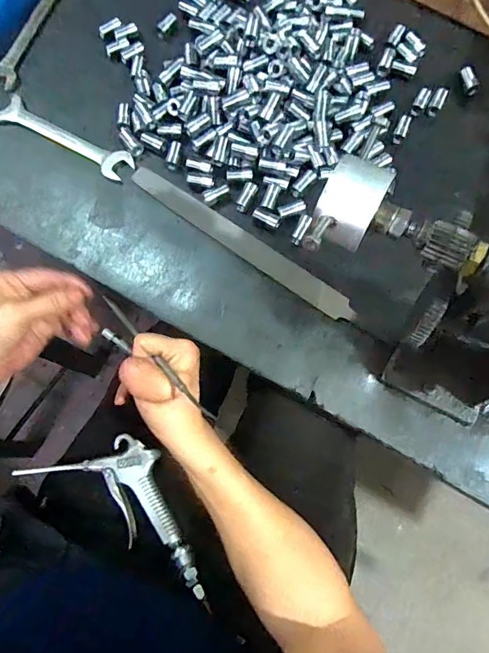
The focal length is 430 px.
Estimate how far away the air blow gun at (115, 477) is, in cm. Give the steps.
Opposite edges: (12, 471), (204, 600)
True size: about 24.4 cm
Size in pixels = sqrt((204 - 12)^2 + (600 - 471)^2) = 231 px
Depth = focal length * true size / size in pixels = 430 * 24.4 / 231 = 45.4 cm
